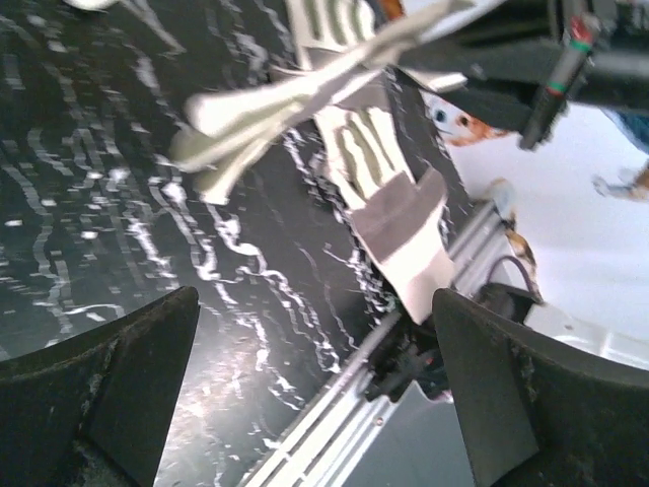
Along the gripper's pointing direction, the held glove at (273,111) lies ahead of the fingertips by 13 cm.
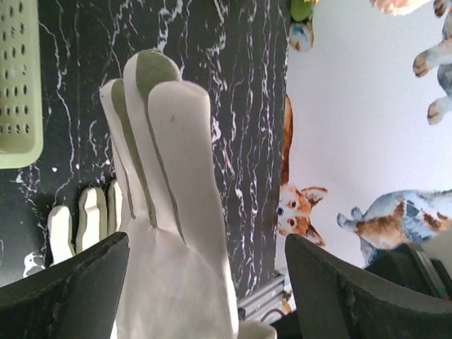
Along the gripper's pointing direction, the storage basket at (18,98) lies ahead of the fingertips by 14 cm.
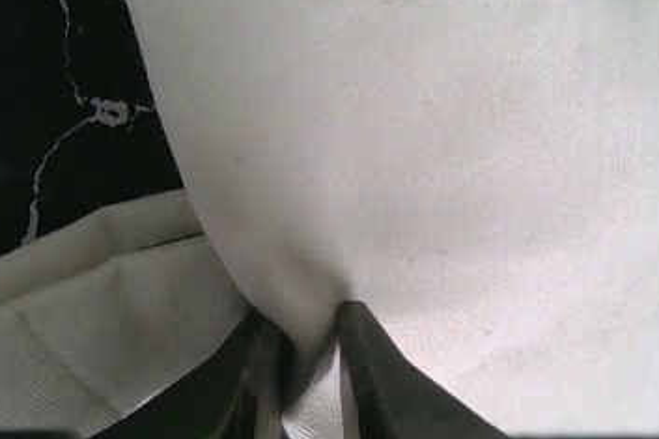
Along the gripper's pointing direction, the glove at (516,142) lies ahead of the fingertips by 3 cm.
